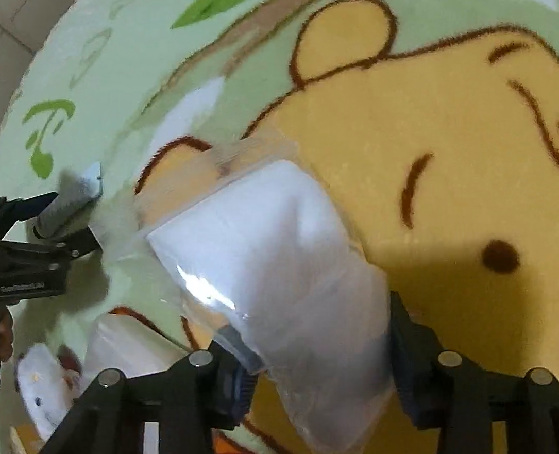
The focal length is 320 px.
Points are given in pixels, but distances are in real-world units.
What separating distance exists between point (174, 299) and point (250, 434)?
8.2 cm

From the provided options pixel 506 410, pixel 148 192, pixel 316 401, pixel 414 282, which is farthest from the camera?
pixel 148 192

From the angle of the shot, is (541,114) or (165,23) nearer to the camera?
(541,114)

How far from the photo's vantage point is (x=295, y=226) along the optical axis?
0.304ft

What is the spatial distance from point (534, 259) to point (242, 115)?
0.543 ft

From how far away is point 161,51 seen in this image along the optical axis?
0.230m

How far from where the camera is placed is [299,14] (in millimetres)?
179

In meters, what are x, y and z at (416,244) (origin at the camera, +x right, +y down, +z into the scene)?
(0.056, 0.008, 0.121)

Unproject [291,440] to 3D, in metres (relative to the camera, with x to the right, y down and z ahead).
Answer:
(0.002, 0.099, 0.124)

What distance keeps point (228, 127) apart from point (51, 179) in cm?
21.3

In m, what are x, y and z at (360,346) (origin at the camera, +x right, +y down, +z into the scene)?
(0.024, 0.037, 0.091)

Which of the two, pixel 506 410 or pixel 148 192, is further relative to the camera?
pixel 148 192

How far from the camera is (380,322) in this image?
0.093m

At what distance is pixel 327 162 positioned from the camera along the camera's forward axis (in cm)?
14.6

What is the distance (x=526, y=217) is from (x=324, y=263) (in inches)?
3.53

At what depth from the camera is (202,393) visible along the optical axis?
2.76 inches

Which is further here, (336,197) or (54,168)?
(54,168)

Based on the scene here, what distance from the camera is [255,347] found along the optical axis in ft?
0.271

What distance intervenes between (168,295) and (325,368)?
110 mm

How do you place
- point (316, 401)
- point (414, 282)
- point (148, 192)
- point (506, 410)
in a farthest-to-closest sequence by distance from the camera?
point (148, 192) > point (414, 282) > point (316, 401) > point (506, 410)

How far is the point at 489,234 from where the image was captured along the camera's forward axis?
10.9 centimetres

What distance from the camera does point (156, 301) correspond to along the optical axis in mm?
170

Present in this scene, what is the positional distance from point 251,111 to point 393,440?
0.181m
